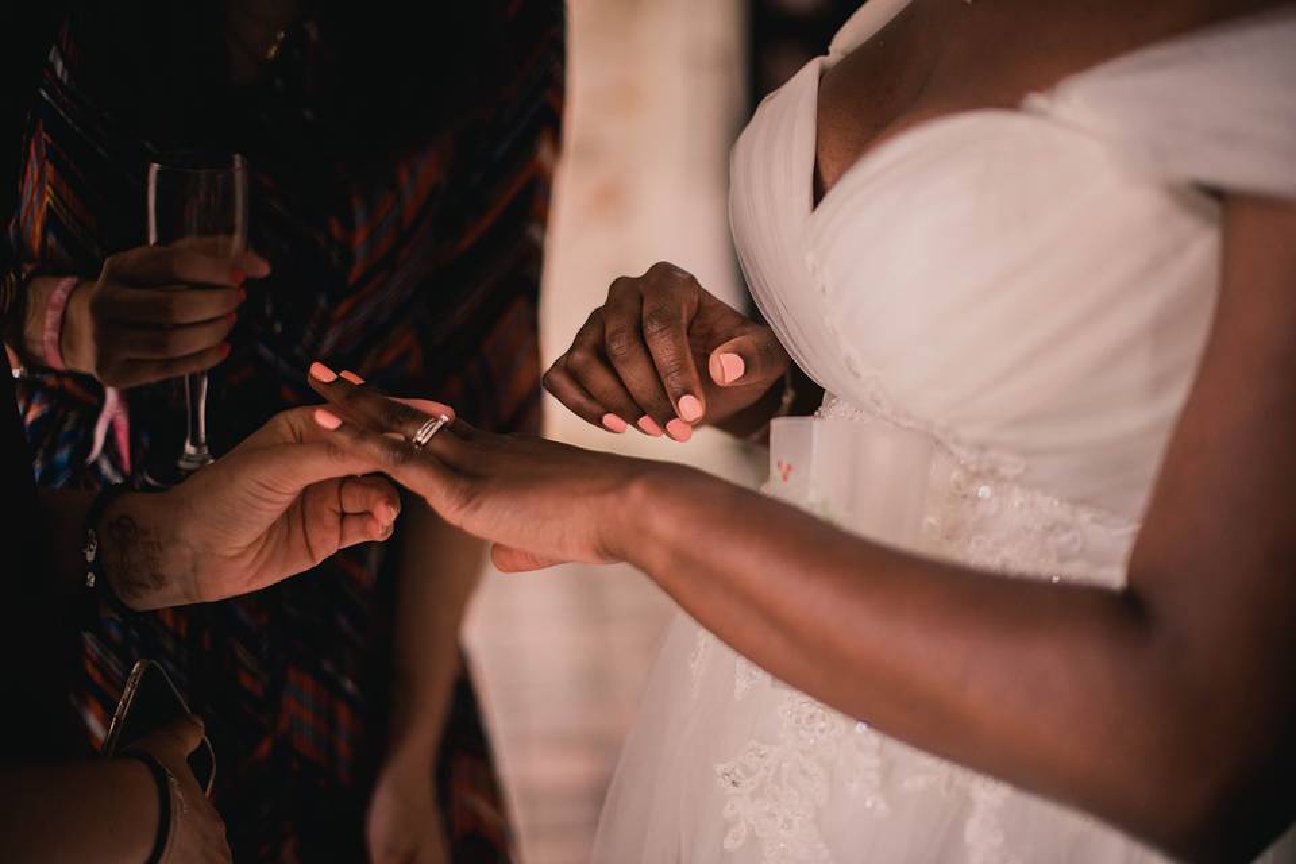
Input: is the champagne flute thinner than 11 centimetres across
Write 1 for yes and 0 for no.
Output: 1
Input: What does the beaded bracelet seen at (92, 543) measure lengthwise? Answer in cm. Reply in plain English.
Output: Approximately 6.5 centimetres.
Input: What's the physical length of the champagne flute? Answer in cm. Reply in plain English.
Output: 18.6 centimetres.
